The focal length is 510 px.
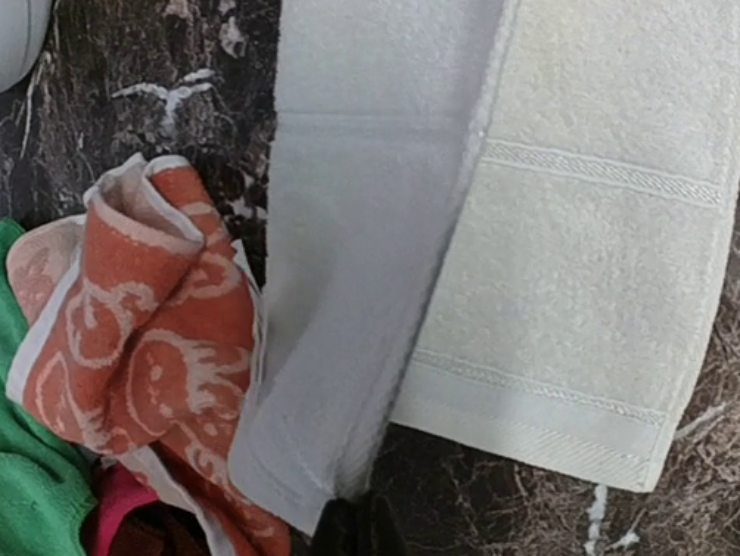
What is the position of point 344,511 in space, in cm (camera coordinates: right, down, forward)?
(-0.4, 4.2, 8.5)

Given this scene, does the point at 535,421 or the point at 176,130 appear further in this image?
the point at 176,130

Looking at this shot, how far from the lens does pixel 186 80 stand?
0.187 metres

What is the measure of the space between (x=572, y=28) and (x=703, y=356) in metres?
0.099

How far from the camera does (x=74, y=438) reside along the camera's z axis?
187mm

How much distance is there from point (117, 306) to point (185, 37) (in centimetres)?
11.1

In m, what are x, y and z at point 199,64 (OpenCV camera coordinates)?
(-0.068, -0.085, 0.181)

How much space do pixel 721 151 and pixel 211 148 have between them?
17.8 cm

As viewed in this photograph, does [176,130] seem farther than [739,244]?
Yes

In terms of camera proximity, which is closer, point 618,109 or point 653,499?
point 618,109

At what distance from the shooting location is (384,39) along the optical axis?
14.4cm

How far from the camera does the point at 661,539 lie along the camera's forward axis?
0.487 feet

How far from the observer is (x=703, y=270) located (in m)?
0.120

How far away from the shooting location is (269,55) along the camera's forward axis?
16.6 centimetres

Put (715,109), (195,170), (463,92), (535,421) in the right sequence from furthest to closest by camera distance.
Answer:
(195,170) → (535,421) → (463,92) → (715,109)

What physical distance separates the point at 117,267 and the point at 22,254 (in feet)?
0.403

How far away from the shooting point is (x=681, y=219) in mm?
120

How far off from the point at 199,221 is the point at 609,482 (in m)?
0.179

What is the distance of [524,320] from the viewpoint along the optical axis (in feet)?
0.496

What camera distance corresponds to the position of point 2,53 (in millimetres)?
196

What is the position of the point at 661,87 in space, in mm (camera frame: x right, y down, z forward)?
(77, -49, 112)

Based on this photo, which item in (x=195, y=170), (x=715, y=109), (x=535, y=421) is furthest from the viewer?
(x=195, y=170)
